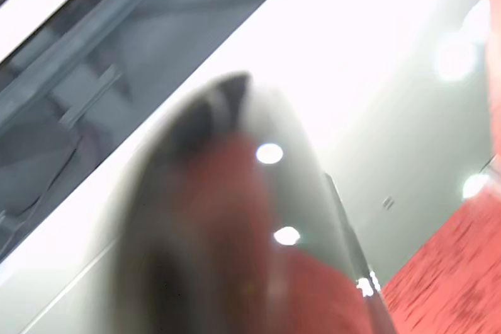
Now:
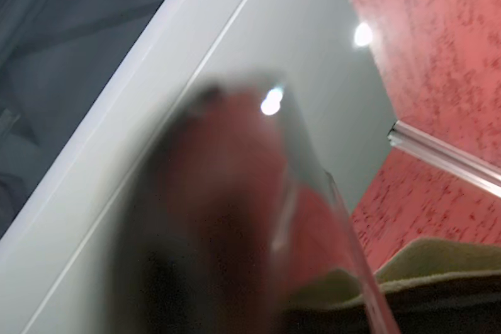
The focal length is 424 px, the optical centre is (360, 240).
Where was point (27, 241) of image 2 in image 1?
[103, 191]
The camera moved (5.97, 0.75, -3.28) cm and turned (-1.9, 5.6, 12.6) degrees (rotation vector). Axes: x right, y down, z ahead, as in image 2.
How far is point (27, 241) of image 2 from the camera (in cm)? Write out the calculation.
In image 1: (103, 191)
Lens distortion: small
Without the rotation = (103, 191) rotated by (1.9, -5.6, -12.6) degrees = (36, 239)
Shift in x = 36 − 27 = 9 px, too small to triangulate
Depth by eye ≈ 146.9 cm
